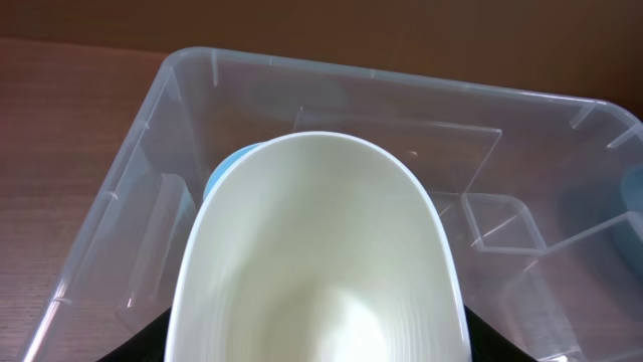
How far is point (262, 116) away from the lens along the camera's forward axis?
0.280 metres

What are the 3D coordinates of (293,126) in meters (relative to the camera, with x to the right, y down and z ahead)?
(-0.025, -0.049, 0.289)

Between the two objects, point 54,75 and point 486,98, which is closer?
point 486,98

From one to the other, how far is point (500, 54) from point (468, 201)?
0.880 feet

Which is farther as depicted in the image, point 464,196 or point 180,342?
point 464,196

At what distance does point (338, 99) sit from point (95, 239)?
19.5 cm

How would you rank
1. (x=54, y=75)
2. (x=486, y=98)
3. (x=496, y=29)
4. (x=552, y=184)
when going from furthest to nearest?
(x=496, y=29)
(x=54, y=75)
(x=552, y=184)
(x=486, y=98)

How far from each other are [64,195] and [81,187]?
15 millimetres

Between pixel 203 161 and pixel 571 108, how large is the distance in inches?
12.99

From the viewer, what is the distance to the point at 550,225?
0.366m

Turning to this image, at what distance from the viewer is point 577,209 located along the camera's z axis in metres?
0.324

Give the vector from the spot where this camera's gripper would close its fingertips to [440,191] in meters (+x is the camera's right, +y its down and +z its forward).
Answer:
(0.133, -0.023, 0.270)

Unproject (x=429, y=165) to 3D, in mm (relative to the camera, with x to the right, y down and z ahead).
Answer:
(108, -17, 330)

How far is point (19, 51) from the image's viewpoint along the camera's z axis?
411 millimetres

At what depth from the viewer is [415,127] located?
0.957 feet

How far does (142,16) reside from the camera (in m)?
0.415

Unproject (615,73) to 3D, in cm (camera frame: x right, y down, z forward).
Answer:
(48.3, -17.8, 53.2)

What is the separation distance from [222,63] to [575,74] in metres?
0.570

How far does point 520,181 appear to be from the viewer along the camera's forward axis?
0.354 metres

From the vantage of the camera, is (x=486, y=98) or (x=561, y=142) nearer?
(x=486, y=98)

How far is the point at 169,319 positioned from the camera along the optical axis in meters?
0.068

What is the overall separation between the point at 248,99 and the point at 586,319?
1.202 ft

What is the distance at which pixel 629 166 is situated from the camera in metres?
0.271

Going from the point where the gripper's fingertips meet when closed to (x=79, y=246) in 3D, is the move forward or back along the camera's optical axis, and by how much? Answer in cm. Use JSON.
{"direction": "forward", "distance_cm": 4.2}

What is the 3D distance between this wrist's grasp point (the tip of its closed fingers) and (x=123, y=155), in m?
0.137

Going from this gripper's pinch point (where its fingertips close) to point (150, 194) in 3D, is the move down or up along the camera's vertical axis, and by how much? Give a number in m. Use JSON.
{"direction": "up", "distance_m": 0.026}

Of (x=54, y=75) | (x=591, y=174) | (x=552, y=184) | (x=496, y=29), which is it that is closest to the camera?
(x=591, y=174)
